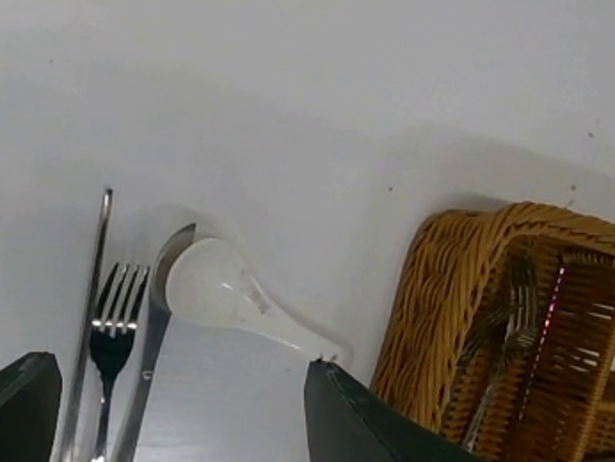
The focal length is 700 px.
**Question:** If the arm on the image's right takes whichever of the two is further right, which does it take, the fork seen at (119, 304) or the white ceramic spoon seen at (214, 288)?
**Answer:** The white ceramic spoon

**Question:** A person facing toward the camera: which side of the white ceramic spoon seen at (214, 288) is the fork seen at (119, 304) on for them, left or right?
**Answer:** Right

